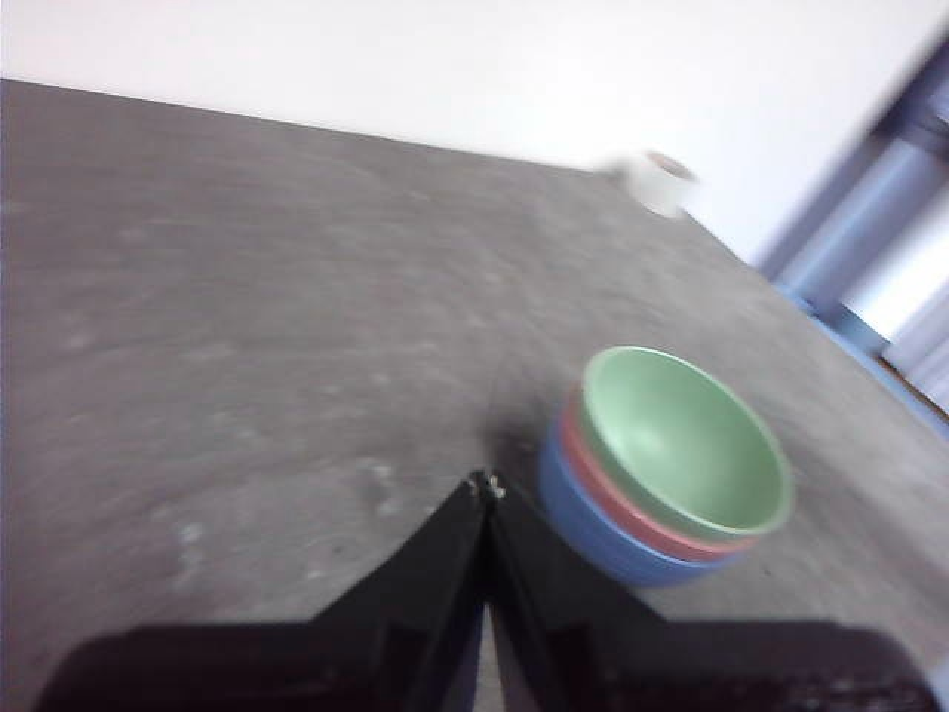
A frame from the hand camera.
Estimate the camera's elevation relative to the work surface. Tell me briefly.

The camera is 0.337 meters above the work surface.

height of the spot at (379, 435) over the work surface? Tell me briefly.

Relative to the work surface, the height of the spot at (379, 435) is 0.000 meters.

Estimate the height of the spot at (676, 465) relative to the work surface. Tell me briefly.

Measured up from the work surface, the spot at (676, 465) is at 0.048 meters.

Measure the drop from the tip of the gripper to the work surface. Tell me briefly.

To bring its tips level with the work surface, the hand must descend 0.243 meters.

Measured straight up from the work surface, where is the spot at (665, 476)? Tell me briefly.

The spot at (665, 476) is 0.038 meters above the work surface.

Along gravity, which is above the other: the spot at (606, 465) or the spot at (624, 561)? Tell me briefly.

Of the spot at (606, 465) and the spot at (624, 561), the spot at (606, 465) is higher.

